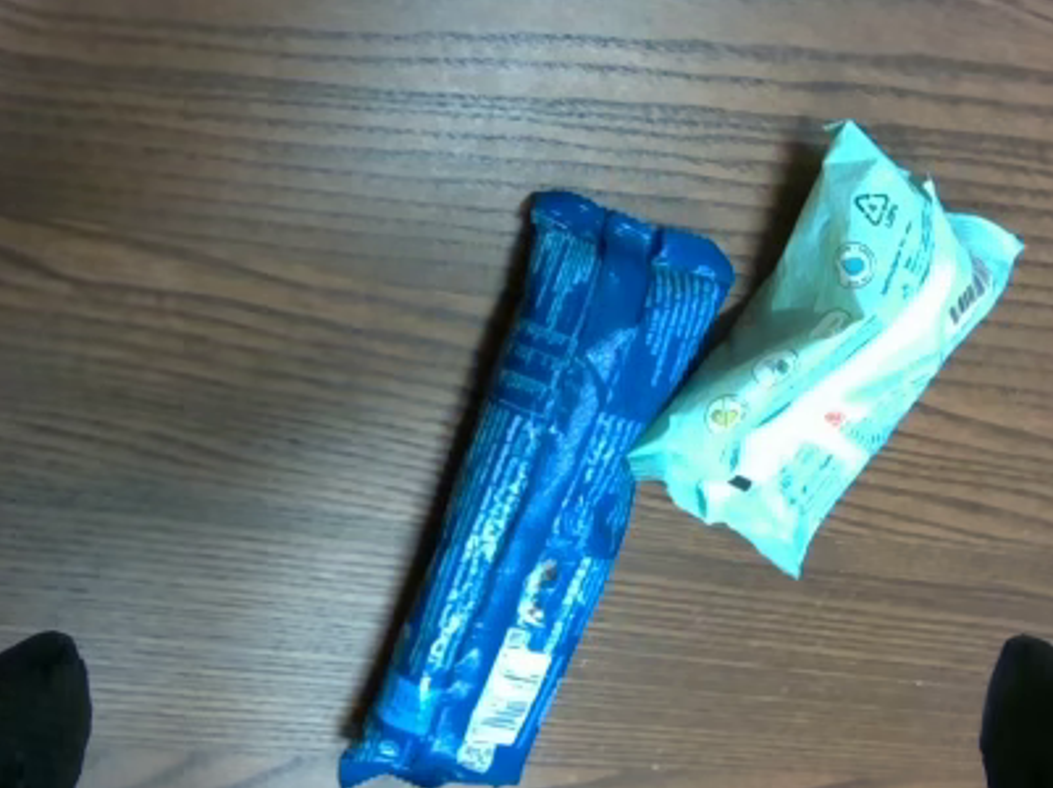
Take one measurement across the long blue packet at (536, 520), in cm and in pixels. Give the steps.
True span ~ 18.4 cm
Edges: (447, 781), (639, 222)
Span in the image = sqrt((639 - 447)**2 + (781 - 222)**2) = 591 px
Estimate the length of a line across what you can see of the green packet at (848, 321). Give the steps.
True span ~ 11.5 cm
Edges: (720, 522), (934, 188)
Span in the image = sqrt((934 - 720)**2 + (522 - 188)**2) = 397 px
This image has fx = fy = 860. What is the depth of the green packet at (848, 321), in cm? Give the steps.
Depth = focal length * true span / span in the image = 860 * 11.5 / 397 = 24.9 cm
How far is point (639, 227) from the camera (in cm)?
24.3
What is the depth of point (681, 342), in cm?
24.1
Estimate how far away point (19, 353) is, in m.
0.227
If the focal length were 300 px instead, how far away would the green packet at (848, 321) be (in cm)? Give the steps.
Depth = focal length * true span / span in the image = 300 * 11.5 / 397 = 8.7 cm
